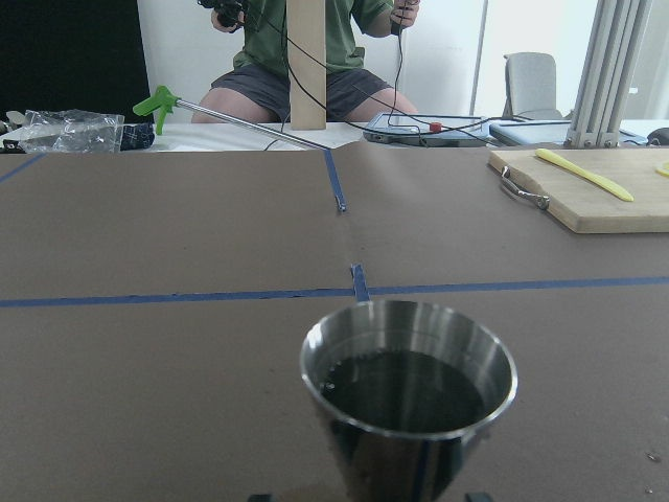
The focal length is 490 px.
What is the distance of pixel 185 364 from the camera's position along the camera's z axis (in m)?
0.287

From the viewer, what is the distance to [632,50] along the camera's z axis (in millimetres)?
659

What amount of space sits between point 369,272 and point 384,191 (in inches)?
7.49

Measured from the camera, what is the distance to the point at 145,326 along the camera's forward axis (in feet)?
1.054

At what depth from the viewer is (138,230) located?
18.04 inches

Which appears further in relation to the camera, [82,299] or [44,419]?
[82,299]

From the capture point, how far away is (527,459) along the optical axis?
0.747 ft

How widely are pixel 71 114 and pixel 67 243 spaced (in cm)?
63.6

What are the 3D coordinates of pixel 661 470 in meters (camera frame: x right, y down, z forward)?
(0.150, 0.100, 0.222)

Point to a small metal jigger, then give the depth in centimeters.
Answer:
(402,456), 10.4 centimeters

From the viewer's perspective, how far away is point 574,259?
40.8cm

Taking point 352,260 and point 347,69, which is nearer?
point 352,260

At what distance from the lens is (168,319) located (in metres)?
0.329

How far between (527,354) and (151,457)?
0.218m

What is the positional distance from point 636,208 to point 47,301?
0.514 m

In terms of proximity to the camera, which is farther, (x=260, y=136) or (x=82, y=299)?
(x=260, y=136)

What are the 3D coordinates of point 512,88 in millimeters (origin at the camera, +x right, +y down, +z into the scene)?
(744, -692, 2034)

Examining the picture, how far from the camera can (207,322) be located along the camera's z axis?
325mm
